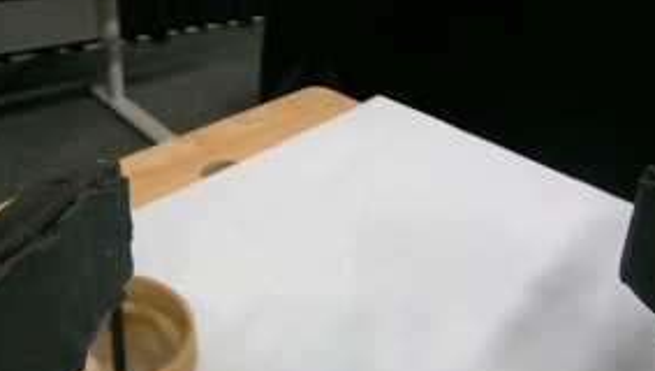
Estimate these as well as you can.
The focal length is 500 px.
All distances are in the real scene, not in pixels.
Give an estimate of the distance between the point at (49, 360) and the point at (184, 63). 221.5 centimeters
Does the camera see the point at (177, 10) at a greater distance than the point at (49, 360)? Yep
Which one's nearer, the point at (184, 63) or the point at (623, 228)? The point at (623, 228)
nearer the camera? the point at (642, 144) or the point at (329, 10) The point at (642, 144)
What's the camera depth reading for the point at (468, 170)? 52.7 centimeters
